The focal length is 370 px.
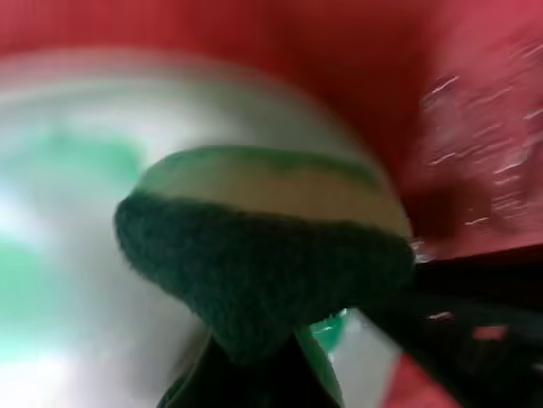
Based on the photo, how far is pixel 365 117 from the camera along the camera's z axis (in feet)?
0.408

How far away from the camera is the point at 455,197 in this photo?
0.155 metres

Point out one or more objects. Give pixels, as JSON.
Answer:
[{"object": "dark green sponge", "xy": [267, 266]}]

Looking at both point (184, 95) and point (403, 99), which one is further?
point (403, 99)

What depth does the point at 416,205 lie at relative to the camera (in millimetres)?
149

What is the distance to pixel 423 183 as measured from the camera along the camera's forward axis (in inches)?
5.74

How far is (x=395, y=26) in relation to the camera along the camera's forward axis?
0.116m

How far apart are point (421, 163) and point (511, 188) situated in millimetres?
58

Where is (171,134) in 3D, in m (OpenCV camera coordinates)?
(-0.027, -0.019, 0.097)

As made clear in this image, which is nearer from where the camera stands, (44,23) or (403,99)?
(44,23)

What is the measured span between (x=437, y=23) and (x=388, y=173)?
0.169 feet

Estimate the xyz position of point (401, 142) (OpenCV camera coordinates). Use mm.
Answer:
(46, -22, 134)

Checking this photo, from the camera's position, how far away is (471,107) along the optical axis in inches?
5.53

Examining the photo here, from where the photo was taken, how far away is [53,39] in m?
0.083

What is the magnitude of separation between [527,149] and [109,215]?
169 millimetres

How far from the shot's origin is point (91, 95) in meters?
0.087

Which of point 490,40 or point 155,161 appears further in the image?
point 490,40
